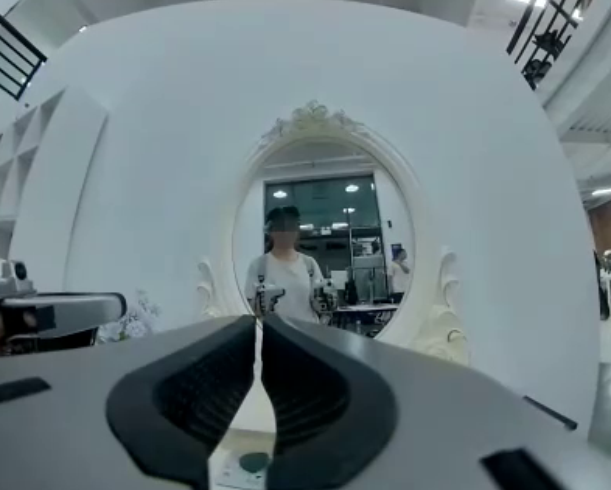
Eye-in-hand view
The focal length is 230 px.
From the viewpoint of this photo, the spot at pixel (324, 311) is 57 centimetres away.
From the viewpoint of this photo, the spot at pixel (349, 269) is 58 centimetres away.
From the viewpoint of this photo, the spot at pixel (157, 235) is 63 centimetres away.
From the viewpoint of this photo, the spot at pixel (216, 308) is 55 centimetres away.
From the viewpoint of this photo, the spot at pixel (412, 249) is 56 centimetres away.
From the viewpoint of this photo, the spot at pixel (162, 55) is 79 centimetres away.
